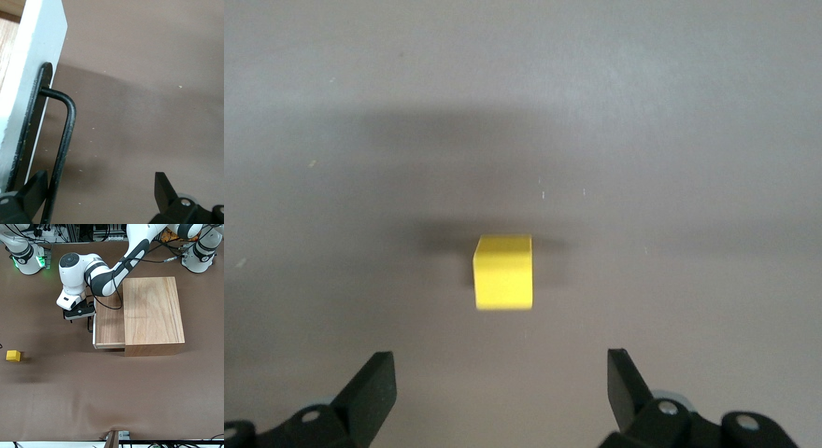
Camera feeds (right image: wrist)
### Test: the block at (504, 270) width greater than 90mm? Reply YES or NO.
NO

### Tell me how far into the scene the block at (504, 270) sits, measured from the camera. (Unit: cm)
roughly 30.0cm

